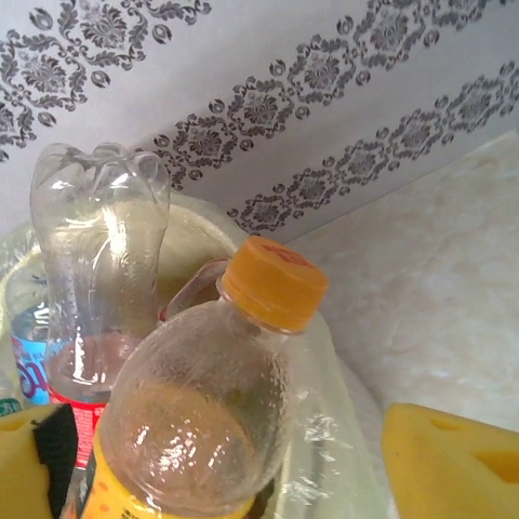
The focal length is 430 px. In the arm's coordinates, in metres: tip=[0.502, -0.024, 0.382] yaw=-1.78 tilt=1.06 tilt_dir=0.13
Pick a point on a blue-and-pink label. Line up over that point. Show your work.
Blue-and-pink label: at (29, 351)
Spot straight below the gripper: (340, 455)
Error right in the picture ≈ -0.187 m
Error up in the picture ≈ 0.068 m
Picture right, in the arm's axes = (cos(yaw), sin(yaw)) = (cos(-1.78), sin(-1.78)) = (-0.208, -0.978)
Picture up, in the arm's axes = (-sin(yaw), cos(yaw)) = (0.978, -0.208)
Move = error right * picture right + error up * picture up = -0.187 * (-0.208, -0.978) + 0.068 * (0.978, -0.208) = (0.105, 0.169) m
Goal = tip + move = (0.502, -0.024) + (0.105, 0.169) = (0.607, 0.145) m
Distance to move = sqrt(0.105^2 + 0.169^2) = 0.199 m
Lined up before moving (within 0.02 m)? 0.199 >= 0.02, so no
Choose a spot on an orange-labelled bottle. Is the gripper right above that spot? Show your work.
Orange-labelled bottle: at (190, 438)
Spot straight below the gripper: (340, 455)
Error right in the picture ≈ -0.030 m
Error up in the picture ≈ 0.002 m
Picture right, in the arm's axes = (cos(yaw), sin(yaw)) = (cos(-1.78), sin(-1.78)) = (-0.208, -0.978)
Picture up, in the arm's axes = (-sin(yaw), cos(yaw)) = (0.978, -0.208)
Move = error right * picture right + error up * picture up = -0.030 * (-0.208, -0.978) + 0.002 * (0.978, -0.208) = (0.008, 0.029) m
Goal = tip + move = (0.502, -0.024) + (0.008, 0.029) = (0.510, 0.005) m
Distance to move = sqrt(0.008^2 + 0.029^2) = 0.030 m
Lined up (within 0.02 m)? 0.030 >= 0.02, so no
